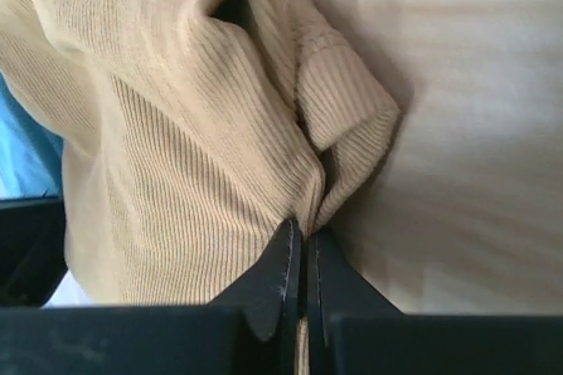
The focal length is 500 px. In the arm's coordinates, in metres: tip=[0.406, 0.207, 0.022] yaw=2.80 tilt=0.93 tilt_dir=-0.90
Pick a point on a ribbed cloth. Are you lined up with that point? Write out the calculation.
Ribbed cloth: at (217, 115)
Spot straight below the gripper: (326, 224)
Gap right in the picture ~ -0.010 m
Gap up in the picture ~ 0.039 m
Picture right, in the arm's axes = (cos(yaw), sin(yaw)) = (cos(2.80), sin(2.80)) = (-0.942, 0.335)
Picture up, in the arm's axes = (-sin(yaw), cos(yaw)) = (-0.335, -0.942)
Move = gap right * picture right + gap up * picture up = -0.010 * (-0.942, 0.335) + 0.039 * (-0.335, -0.942) = (-0.004, -0.040) m
Goal = tip + move = (0.406, 0.207) + (-0.004, -0.040) = (0.402, 0.167) m
Distance to move = sqrt((-0.004)**2 + (-0.040)**2) = 0.040 m
Lined up (within 0.02 m)? 0.040 >= 0.02, so no
